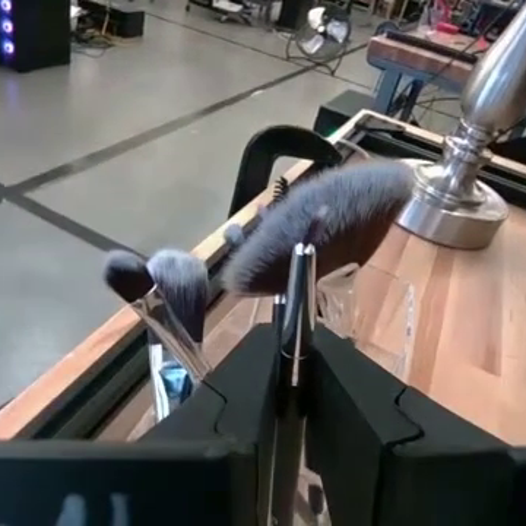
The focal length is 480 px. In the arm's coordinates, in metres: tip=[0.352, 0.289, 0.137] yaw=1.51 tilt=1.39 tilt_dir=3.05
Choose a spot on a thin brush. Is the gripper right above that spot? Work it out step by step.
Thin brush: pixel (292, 298)
Going straight down, the gripper lands at: (296, 350)
Error right in the picture ≈ -0.005 m
Error up in the picture ≈ -0.006 m (measured parallel to the ground, though from here the point appears above the landing spot)
Picture right, in the arm's axes = (cos(yaw), sin(yaw)) = (cos(1.51), sin(1.51)) = (0.061, 0.998)
Picture up, in the arm's axes = (-sin(yaw), cos(yaw)) = (-0.998, 0.061)
Move = error right · picture right + error up · picture up = -0.005 · (0.061, 0.998) + (-0.006) · (-0.998, 0.061) = (0.006, -0.005) m
Goal = tip + move = (0.352, 0.289) + (0.006, -0.005) = (0.358, 0.284) m
Distance to move = √(0.006² + (-0.005)²) = 0.008 m
Lined up (within 0.02 m)? 0.008 < 0.02, so yes
